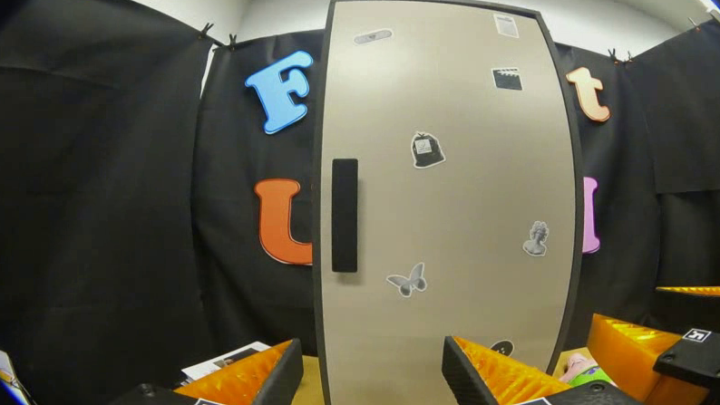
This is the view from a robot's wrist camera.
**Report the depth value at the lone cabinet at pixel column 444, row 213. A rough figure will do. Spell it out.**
Three hundred six millimetres.

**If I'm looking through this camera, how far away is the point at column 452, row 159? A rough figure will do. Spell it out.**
Three hundred six millimetres.

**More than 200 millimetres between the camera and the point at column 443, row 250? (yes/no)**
Yes.

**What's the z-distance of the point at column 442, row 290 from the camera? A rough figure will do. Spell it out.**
Three hundred four millimetres.

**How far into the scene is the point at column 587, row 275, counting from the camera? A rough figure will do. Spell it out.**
Seven hundred twenty-eight millimetres.

